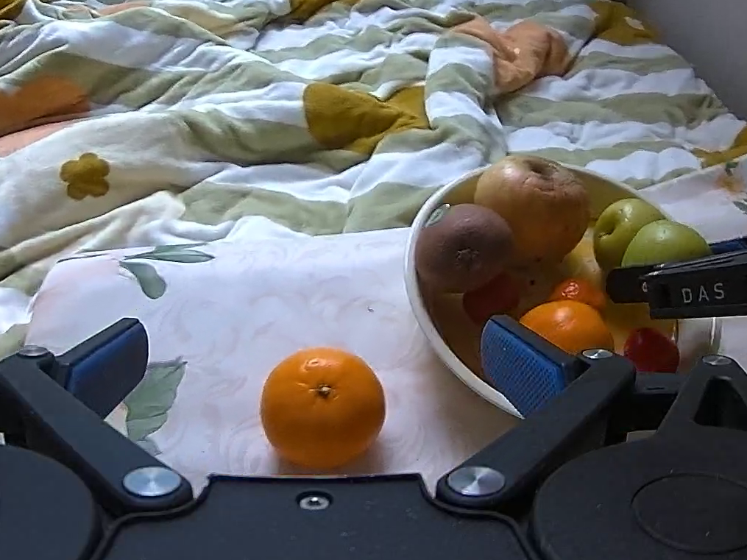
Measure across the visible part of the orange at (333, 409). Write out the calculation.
Physical span ≈ 5.8 cm
Endpoints: (259, 409), (386, 409)
Span in pixels = 386 - 259 = 127 px
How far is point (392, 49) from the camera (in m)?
0.92
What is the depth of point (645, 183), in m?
0.59
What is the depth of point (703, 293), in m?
0.17
